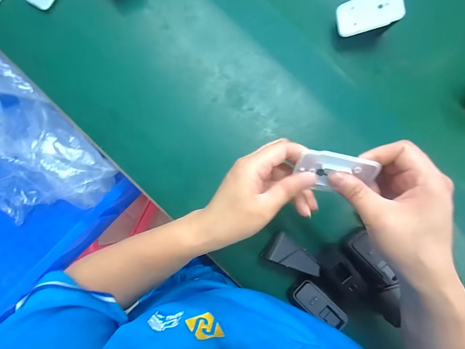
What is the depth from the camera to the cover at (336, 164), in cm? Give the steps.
Edge pixels: (293, 168), (378, 174)
Actual span parallel to the image plane ≈ 7.7 cm
Span in pixels = √((378 − 293)² + (174 − 168)²) = 85 px
Focal length ≈ 250 px
Depth = focal length × actual span / span in pixels = 250 × 7.7 / 85 = 22.6 cm
